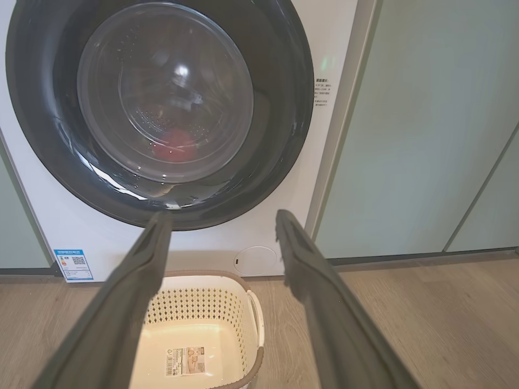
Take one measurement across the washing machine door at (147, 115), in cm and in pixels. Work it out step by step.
Actual size ≈ 47.6 cm
Edges: (16, 115), (311, 115)
Apparent size = 311 − 16 = 295 px
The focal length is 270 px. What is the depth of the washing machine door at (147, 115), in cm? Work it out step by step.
Distance from the camera = focal length × actual size / apparent size = 270 × 47.6 / 295 = 43.6 cm
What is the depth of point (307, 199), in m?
0.584
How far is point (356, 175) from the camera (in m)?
0.570
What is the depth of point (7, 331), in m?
0.609
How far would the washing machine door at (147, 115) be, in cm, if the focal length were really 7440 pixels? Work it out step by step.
Distance from the camera = focal length × actual size / apparent size = 7440 × 47.6 / 295 = 1200.5 cm
